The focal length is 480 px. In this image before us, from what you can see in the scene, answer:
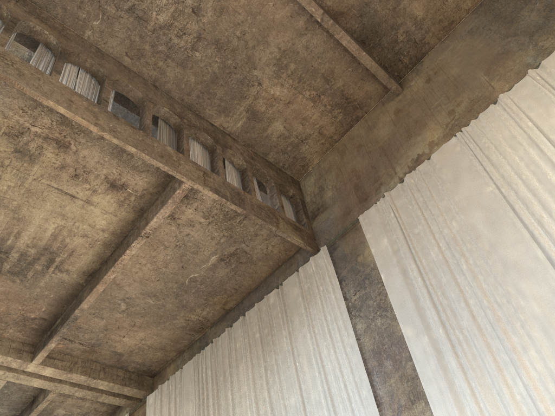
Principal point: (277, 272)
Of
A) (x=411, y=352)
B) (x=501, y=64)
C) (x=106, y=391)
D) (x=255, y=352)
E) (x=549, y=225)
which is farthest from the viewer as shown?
(x=106, y=391)

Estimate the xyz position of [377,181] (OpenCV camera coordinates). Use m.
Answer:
(2.20, -2.01, 10.47)

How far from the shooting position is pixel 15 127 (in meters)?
8.37

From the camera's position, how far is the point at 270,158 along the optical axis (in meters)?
12.2

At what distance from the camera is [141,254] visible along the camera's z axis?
1102 centimetres

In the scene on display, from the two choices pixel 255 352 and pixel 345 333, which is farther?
pixel 255 352

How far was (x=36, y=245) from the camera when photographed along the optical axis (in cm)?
1037

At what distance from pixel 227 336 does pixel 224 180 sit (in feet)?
14.0

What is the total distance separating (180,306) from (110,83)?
5.76 meters

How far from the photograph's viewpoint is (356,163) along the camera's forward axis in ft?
36.9

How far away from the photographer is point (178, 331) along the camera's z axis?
13378mm

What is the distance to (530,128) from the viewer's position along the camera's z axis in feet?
25.8

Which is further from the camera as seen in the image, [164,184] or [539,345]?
[164,184]

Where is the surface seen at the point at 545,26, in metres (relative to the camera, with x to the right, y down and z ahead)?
(4.84, -4.43, 8.59)

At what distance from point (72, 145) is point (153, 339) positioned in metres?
6.37

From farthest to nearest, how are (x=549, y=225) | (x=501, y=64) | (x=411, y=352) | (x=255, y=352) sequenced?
(x=255, y=352) → (x=501, y=64) → (x=411, y=352) → (x=549, y=225)

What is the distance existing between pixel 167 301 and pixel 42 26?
6.58 meters

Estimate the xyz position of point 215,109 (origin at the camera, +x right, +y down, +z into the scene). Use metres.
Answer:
(-1.43, -3.78, 11.01)

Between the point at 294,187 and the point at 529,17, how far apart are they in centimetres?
607

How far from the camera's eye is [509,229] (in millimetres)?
7437

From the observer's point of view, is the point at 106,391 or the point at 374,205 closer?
the point at 374,205

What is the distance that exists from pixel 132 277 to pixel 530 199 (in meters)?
8.60

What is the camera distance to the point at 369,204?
10385mm
